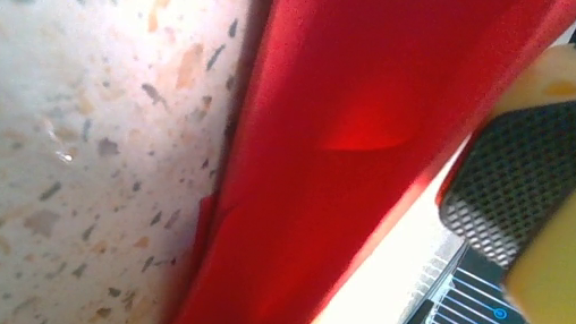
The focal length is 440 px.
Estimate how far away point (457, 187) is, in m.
0.056
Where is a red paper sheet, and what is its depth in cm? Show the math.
Pixel: (400, 31)
Endpoints: (263, 40), (425, 184)
Size in the image = √((425 − 263)² + (184 − 40)²) = 217 px
Real size ≈ 2.7 cm
Depth = focal length × real size / size in the image = 440 × 2.7 / 217 = 5.5 cm
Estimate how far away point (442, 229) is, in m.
0.338
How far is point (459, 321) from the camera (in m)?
0.691
